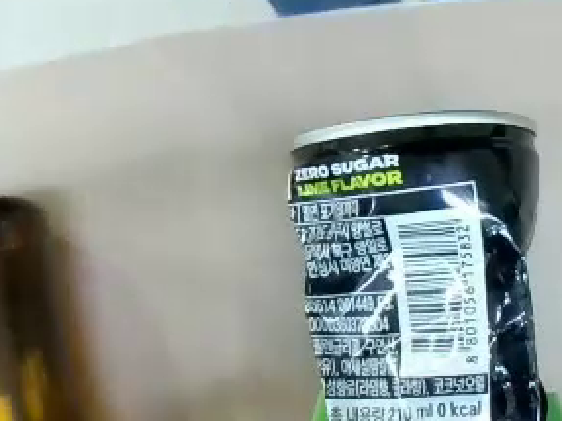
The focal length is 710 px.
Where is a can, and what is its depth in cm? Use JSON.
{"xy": [412, 204], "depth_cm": 12.7}
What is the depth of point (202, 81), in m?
0.19
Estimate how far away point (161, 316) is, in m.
0.19
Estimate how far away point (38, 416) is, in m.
0.16
